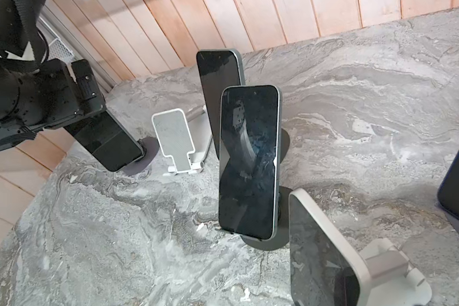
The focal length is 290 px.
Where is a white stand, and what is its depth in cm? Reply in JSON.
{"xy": [184, 133], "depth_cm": 45.1}
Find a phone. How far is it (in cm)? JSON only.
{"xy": [250, 104], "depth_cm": 29.6}
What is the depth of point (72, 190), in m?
0.593
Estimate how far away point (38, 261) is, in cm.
50.5
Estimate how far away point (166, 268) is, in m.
0.386
